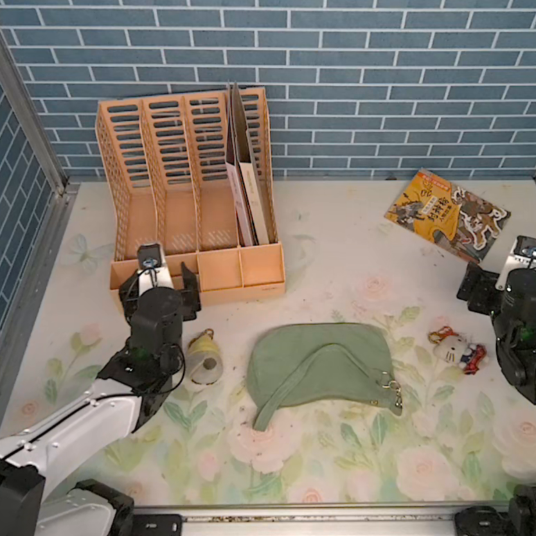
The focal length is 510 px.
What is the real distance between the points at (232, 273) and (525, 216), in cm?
69.1
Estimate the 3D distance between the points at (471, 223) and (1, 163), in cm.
100.6
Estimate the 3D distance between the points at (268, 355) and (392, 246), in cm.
39.0
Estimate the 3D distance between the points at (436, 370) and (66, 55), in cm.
93.2
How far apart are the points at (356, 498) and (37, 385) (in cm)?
59.2
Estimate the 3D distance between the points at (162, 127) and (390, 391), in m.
0.678
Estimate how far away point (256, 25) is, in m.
0.967
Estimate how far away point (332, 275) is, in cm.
106.4
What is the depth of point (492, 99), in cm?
109.7
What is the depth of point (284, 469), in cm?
82.3
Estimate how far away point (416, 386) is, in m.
0.911
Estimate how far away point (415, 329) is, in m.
0.985
